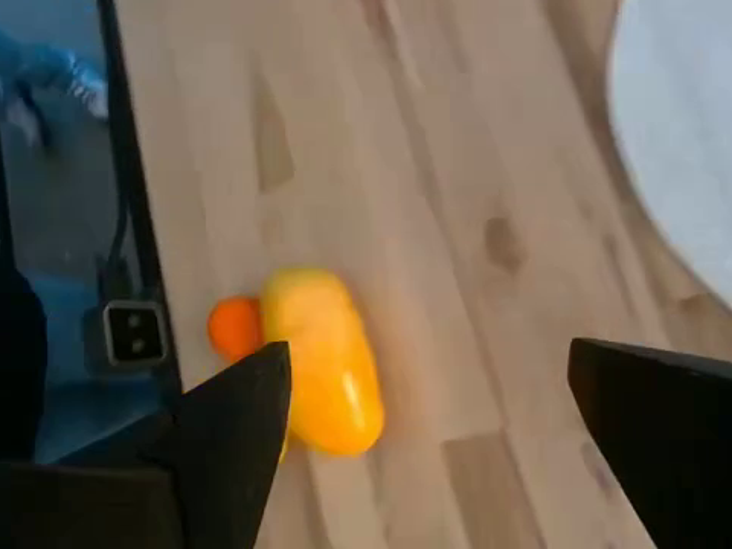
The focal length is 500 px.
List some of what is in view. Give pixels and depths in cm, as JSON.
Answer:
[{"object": "yellow fruit", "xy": [322, 366], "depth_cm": 26.7}]

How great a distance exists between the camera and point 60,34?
477 millimetres

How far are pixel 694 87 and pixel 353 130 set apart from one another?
196 millimetres

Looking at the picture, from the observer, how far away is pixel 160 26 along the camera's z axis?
0.42 m

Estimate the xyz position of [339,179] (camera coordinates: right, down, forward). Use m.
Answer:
(-0.017, -0.063, 0.329)

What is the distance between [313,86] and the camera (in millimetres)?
345

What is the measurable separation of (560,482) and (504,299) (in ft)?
0.34

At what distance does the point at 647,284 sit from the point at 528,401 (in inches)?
3.47

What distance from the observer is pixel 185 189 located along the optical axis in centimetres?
38.6

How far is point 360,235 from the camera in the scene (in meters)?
0.32

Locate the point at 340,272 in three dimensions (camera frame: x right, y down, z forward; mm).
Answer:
(-16, -1, 322)

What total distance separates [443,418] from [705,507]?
8.87 inches

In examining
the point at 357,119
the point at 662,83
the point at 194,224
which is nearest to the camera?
the point at 662,83

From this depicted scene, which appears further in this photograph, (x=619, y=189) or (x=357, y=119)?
(x=357, y=119)

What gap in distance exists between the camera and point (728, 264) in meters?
0.23

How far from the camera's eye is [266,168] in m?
0.36

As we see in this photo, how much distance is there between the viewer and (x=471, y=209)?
290 millimetres

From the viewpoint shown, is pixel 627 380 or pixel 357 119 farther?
pixel 357 119
